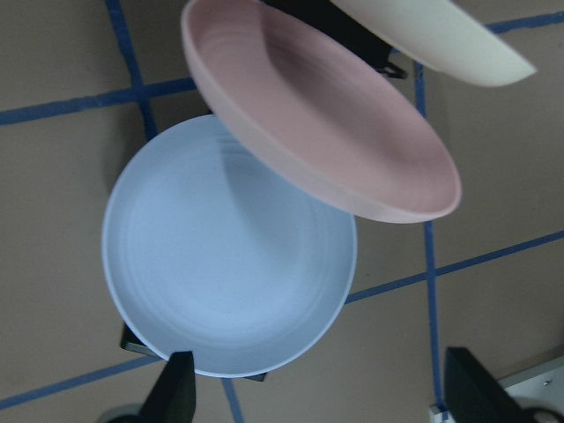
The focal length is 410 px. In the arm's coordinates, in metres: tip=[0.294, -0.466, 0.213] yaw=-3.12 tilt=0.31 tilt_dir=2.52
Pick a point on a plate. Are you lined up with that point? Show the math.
Plate: at (230, 264)
Spot straight below the gripper: (240, 214)
Offset right in the picture ≈ -0.013 m
Offset up in the picture ≈ -0.042 m
Picture right, in the arm's axes = (cos(yaw), sin(yaw)) = (cos(-3.12), sin(-3.12)) = (-1.000, -0.022)
Picture up, in the arm's axes = (-sin(yaw), cos(yaw)) = (0.022, -1.000)
Move = offset right × picture right + offset up × picture up = -0.013 × (-1.000, -0.022) + (-0.042) × (0.022, -1.000) = (0.012, 0.042) m
New position = tip + move = (0.294, -0.466) + (0.012, 0.042) = (0.306, -0.424) m
Distance to move = √(0.012² + 0.042²) = 0.044 m
Lined up (within 0.02 m)? 0.044 ≥ 0.02, so no
